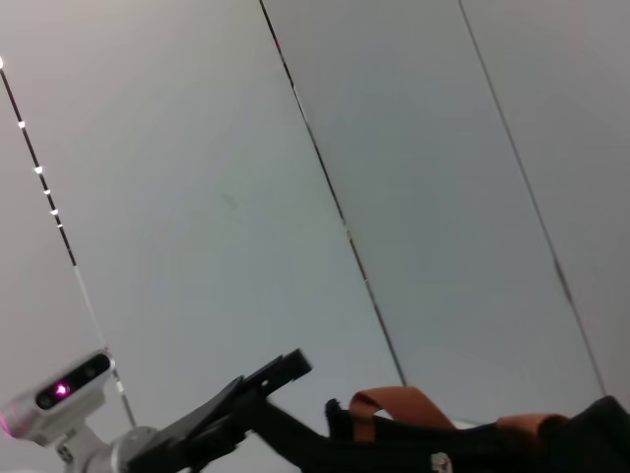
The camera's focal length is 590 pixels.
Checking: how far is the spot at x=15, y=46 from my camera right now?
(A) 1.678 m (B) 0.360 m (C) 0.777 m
C
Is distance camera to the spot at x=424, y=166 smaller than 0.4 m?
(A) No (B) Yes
A
